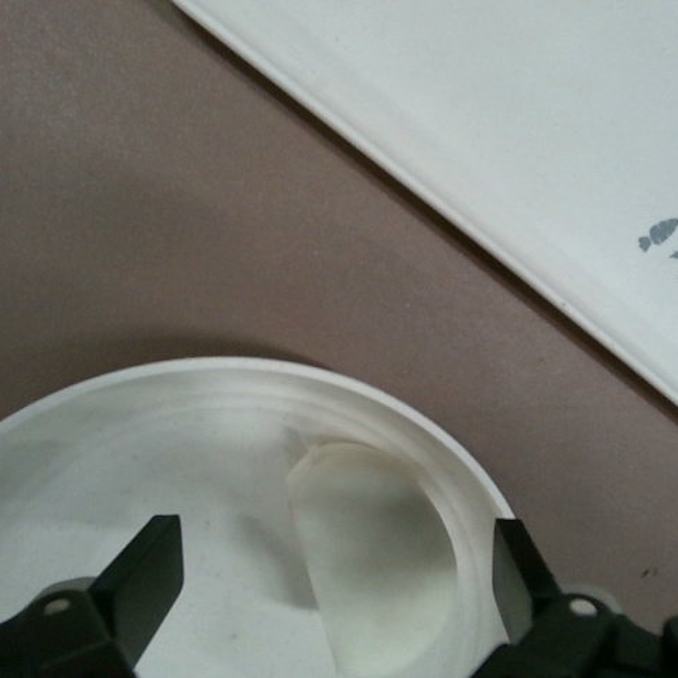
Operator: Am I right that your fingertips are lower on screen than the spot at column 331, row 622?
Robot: no
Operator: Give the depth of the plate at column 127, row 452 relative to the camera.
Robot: 16.1cm
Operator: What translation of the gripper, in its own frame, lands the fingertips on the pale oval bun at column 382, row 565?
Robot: 1.3cm to the right, 0.5cm down, 0.1cm forward
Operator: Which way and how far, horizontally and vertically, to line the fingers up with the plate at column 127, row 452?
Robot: 6.2cm to the left, 3.1cm up
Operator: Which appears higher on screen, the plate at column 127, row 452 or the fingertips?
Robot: the plate at column 127, row 452
